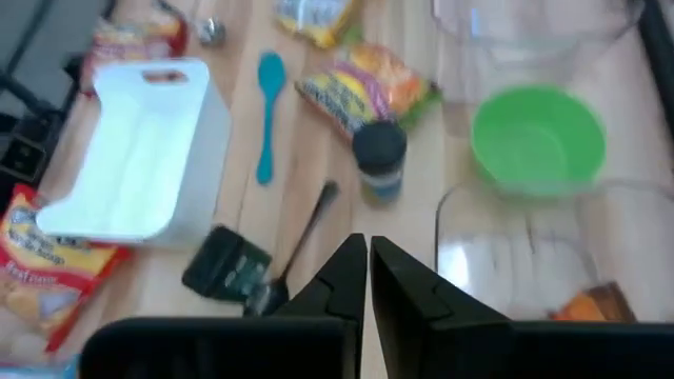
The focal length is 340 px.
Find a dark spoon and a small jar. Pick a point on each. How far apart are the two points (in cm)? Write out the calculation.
Dark spoon: at (270, 295), depth: about 32.3 cm
Small jar: at (380, 138), depth: about 27.4 cm
Difference across the image: about 17.3 cm
Depth difference = 32.3 - 27.4 = 4.9 cm
Distance = sqrt(difference across the image^2 + depth difference^2) = sqrt(17.3^2 + 4.9^2) = 18.0 cm
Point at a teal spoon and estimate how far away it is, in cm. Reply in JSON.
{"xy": [270, 72], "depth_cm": 44.0}
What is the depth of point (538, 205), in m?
0.343
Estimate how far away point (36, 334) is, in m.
0.354
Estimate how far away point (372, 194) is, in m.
0.327
